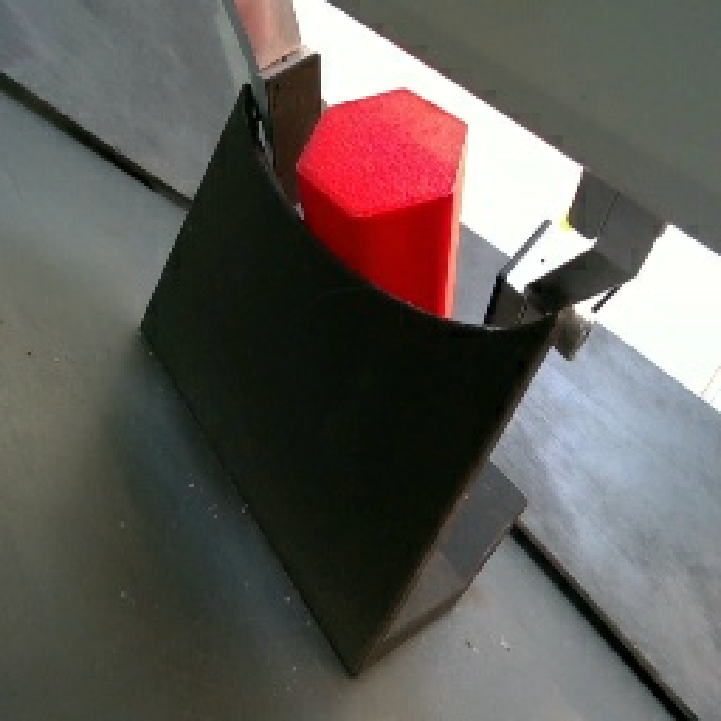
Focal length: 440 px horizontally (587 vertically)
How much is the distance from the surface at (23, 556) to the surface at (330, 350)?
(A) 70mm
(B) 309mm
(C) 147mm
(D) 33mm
(A)
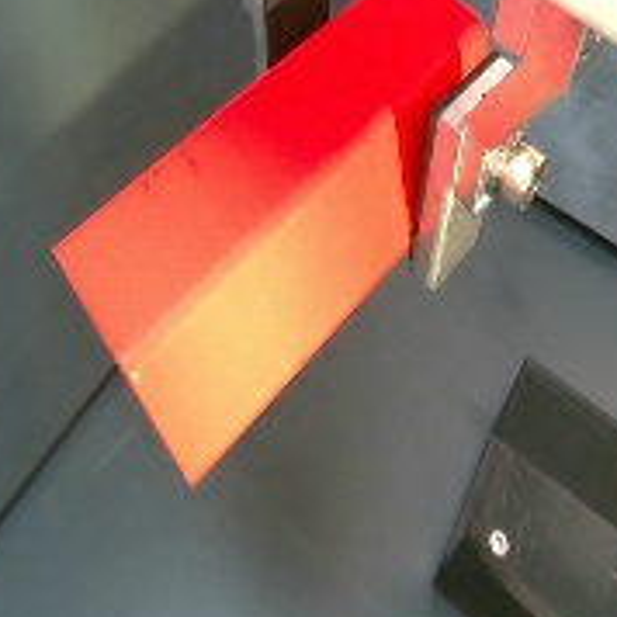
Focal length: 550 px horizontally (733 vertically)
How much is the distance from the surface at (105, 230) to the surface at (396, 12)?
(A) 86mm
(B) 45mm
(A)
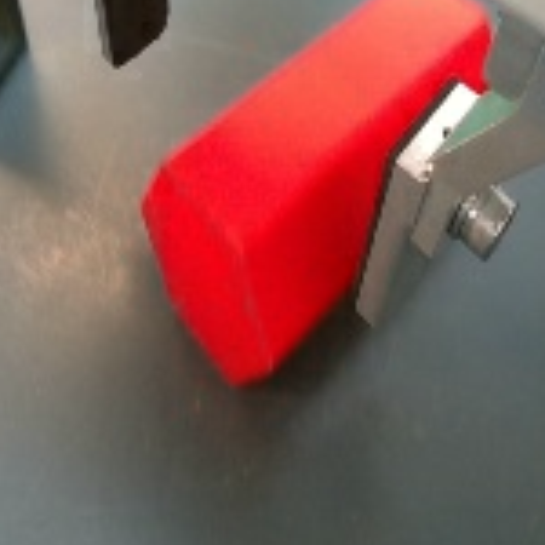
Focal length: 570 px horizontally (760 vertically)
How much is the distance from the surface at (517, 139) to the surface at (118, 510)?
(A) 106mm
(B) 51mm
(A)
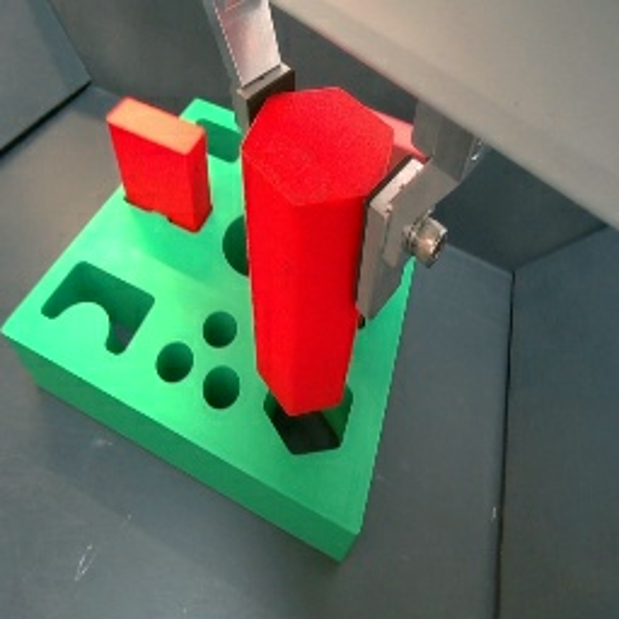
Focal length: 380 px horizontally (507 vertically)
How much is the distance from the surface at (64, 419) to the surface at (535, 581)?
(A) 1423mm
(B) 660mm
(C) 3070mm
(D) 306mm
(D)
